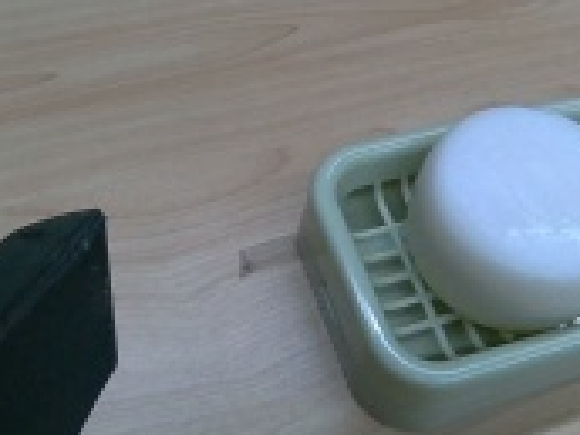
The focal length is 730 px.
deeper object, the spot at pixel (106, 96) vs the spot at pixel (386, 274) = spot at pixel (106, 96)
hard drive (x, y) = Can't see any hard drive.
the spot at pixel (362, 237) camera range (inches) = 9.3
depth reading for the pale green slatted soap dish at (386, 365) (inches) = 7.8
